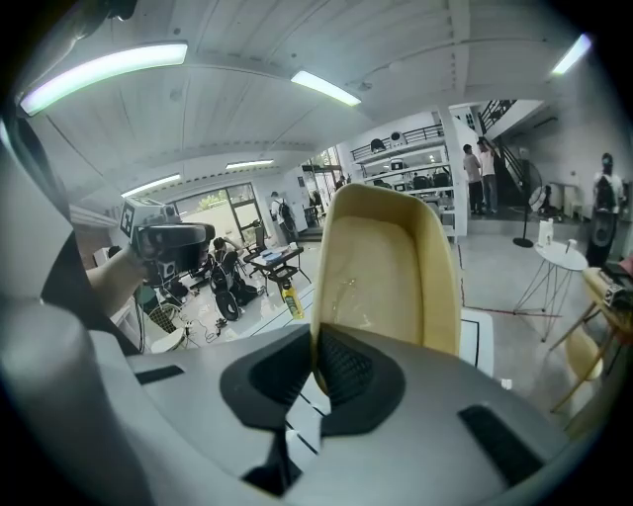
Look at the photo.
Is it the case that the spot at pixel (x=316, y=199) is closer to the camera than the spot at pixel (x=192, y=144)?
no
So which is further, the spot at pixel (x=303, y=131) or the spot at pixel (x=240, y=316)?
the spot at pixel (x=303, y=131)
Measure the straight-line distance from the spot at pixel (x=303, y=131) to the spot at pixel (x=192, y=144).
7.2 ft
